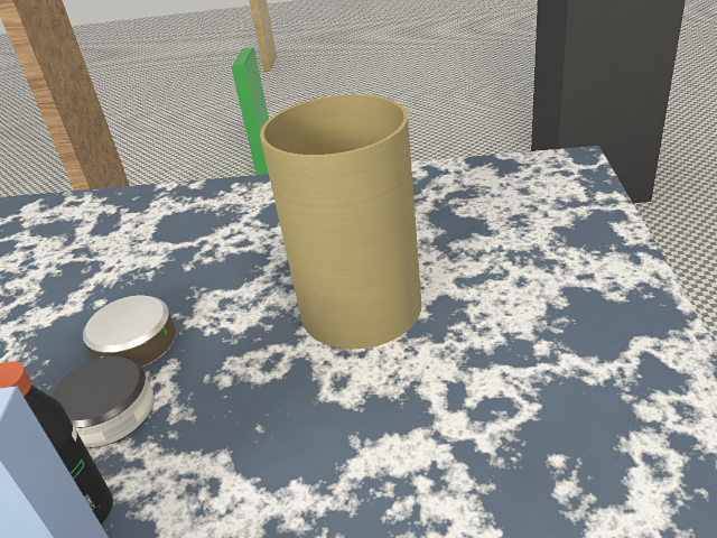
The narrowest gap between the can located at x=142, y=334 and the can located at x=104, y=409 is 6 mm.
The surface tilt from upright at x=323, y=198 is 0 deg.
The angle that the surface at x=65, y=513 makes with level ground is 90 deg.
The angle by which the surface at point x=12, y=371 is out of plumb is 90 deg.
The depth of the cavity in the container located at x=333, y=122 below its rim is 202 mm.
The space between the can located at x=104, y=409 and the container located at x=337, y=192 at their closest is 156 mm.
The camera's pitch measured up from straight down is 54 deg.
